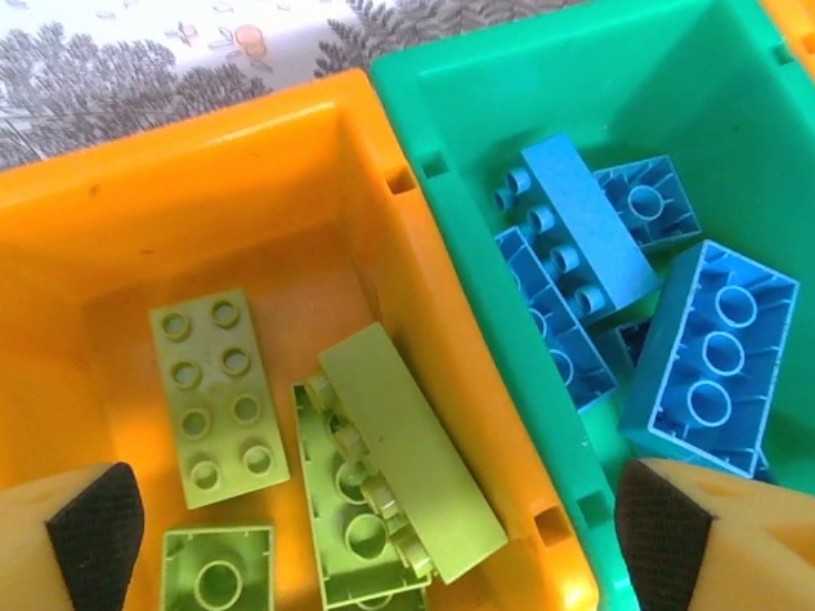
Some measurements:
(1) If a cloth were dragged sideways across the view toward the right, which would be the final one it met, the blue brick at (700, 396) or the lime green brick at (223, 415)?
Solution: The blue brick.
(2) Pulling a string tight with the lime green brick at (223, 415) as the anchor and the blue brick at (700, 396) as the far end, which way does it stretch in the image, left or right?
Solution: Right.
